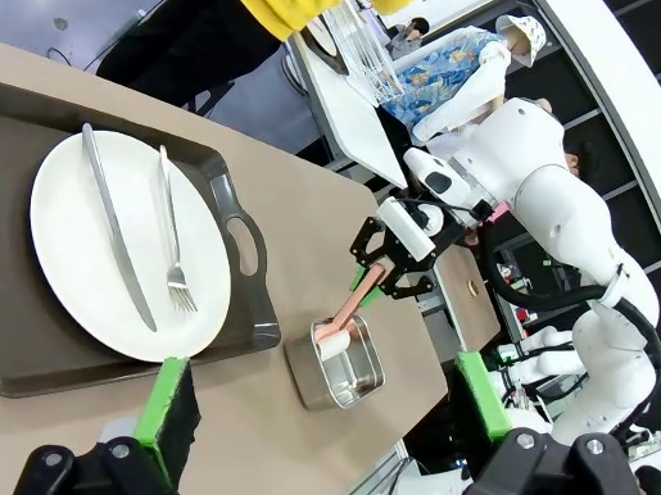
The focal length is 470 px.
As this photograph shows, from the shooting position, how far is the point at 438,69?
6.506ft

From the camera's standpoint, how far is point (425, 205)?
0.532 metres

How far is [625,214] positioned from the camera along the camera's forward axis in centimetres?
323.1

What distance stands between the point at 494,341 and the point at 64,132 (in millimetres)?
2879

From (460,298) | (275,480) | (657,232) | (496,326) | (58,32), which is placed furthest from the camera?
(657,232)

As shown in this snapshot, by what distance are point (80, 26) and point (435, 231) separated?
6.057 feet

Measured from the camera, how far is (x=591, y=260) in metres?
0.496

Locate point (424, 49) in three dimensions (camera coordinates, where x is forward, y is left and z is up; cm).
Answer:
(209.4, -46.0, 95.9)

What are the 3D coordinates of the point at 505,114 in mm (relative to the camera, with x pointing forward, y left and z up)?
(540, -219, 165)

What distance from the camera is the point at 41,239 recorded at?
345 mm

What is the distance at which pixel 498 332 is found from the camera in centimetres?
284.3

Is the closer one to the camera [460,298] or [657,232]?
[460,298]

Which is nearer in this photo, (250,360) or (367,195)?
(250,360)

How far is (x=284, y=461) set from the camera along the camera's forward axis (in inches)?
20.70

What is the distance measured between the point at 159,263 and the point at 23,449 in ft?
0.812

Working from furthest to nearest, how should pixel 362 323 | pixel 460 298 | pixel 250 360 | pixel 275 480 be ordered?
pixel 460 298, pixel 362 323, pixel 250 360, pixel 275 480

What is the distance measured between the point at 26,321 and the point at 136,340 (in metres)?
0.108

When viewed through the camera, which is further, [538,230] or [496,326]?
[496,326]

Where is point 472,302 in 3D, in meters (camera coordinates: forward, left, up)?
(2.508, -0.794, -0.305)

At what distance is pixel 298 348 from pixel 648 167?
3.520 metres

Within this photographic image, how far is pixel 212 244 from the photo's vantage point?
551 millimetres

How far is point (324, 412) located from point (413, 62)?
1895 mm

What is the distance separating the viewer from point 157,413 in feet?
0.364
